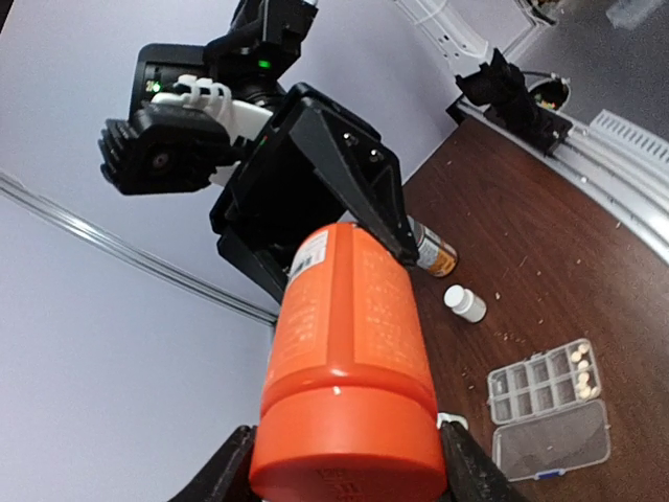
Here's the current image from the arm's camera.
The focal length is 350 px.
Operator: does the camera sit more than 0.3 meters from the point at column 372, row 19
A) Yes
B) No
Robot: A
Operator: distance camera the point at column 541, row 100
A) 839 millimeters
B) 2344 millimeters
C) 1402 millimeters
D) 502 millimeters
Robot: D
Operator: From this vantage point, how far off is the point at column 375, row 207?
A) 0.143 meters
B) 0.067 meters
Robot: A
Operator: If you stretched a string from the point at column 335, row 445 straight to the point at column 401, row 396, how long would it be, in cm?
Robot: 2.1 centimeters
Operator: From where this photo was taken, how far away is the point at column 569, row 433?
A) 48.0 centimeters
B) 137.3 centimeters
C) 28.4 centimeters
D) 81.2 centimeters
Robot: C
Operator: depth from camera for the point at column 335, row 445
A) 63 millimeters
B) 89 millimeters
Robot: A
